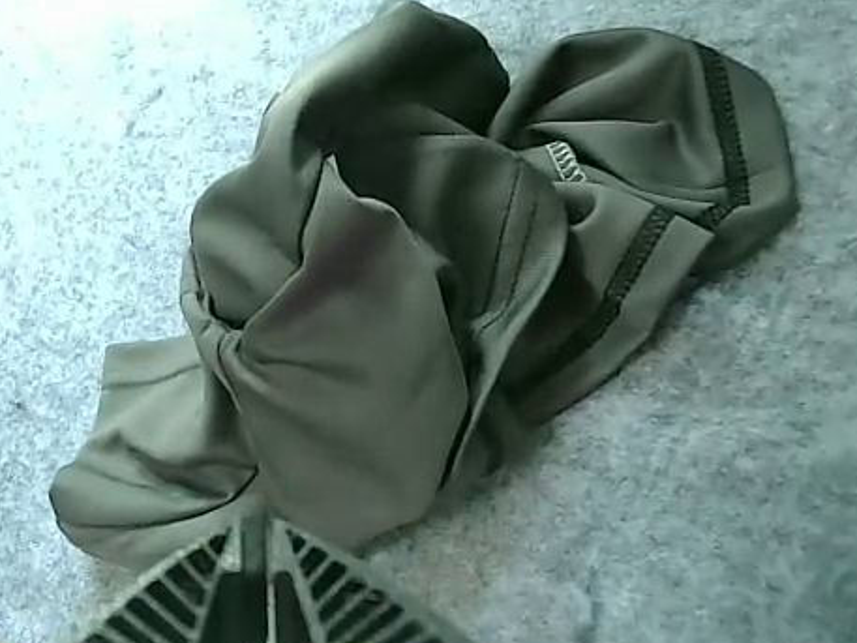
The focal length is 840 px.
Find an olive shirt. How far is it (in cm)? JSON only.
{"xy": [447, 242], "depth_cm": 24.2}
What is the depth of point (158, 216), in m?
0.351
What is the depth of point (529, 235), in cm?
24.6
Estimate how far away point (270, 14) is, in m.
0.356
